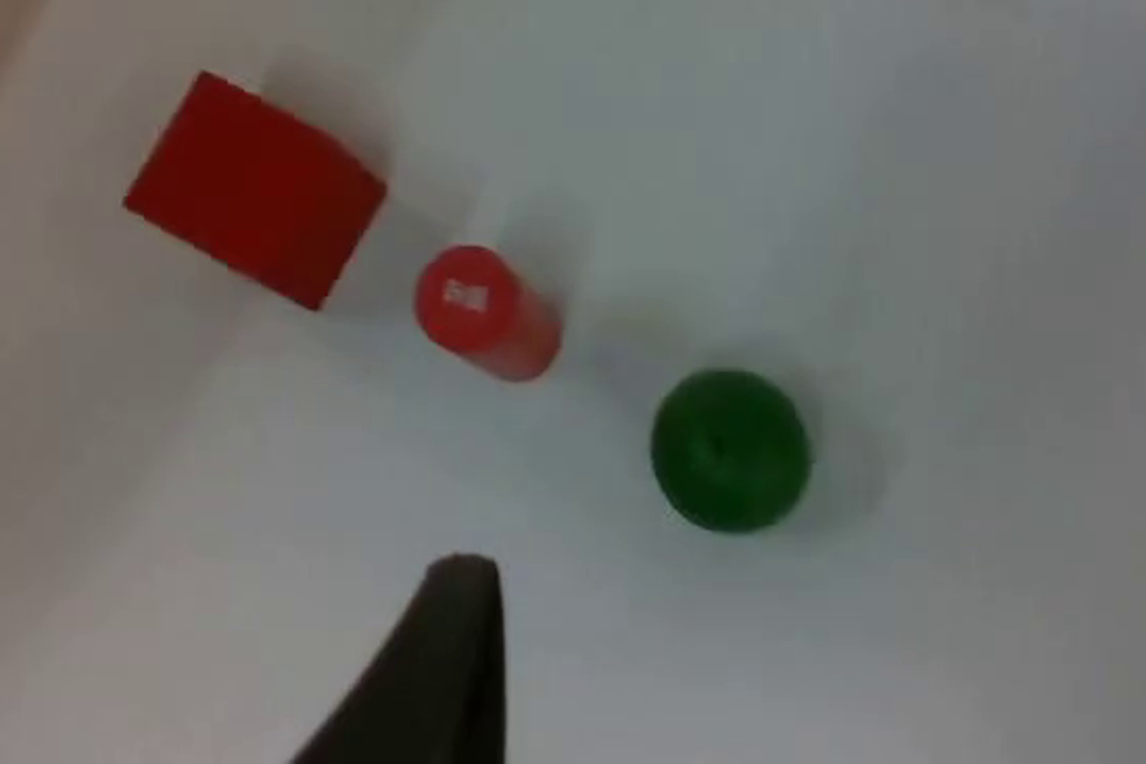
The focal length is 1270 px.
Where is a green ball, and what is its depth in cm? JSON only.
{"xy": [731, 449], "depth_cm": 33.3}
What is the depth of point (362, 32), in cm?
42.5
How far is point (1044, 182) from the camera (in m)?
0.37
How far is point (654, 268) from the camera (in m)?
0.39
